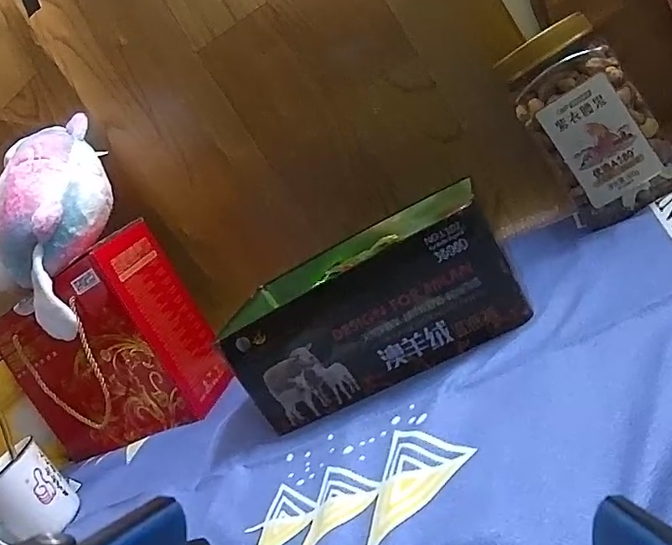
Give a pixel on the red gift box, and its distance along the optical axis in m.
(x=119, y=336), 0.57 m
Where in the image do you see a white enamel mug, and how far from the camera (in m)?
(x=26, y=486), 0.51 m
